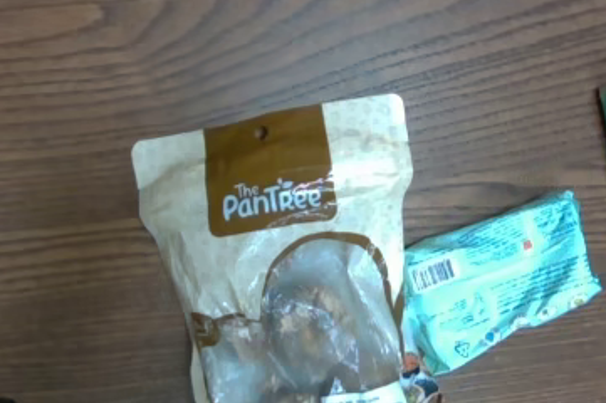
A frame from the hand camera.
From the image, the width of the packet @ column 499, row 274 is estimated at 0.066 meters.
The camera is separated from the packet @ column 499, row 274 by 0.320 meters.
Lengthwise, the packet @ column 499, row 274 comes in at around 0.107 meters.
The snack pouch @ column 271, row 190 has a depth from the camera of 0.290 meters.
